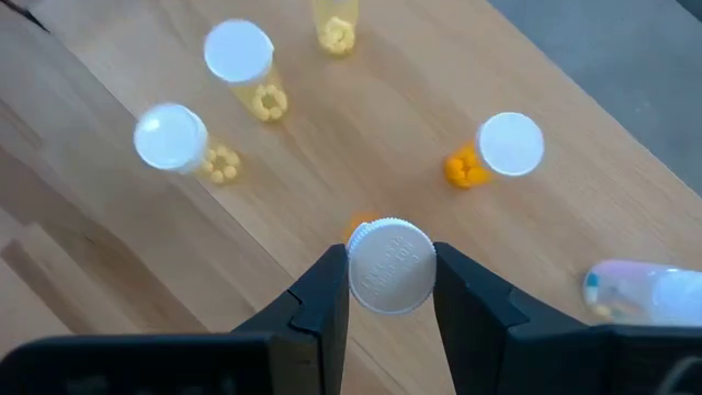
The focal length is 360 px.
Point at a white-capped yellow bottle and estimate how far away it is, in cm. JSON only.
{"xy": [239, 48], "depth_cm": 14.1}
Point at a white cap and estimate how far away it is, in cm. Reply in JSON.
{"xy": [391, 247], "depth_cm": 10.1}
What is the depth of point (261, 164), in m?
0.20
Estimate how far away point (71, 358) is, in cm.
3.5
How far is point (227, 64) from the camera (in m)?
0.14
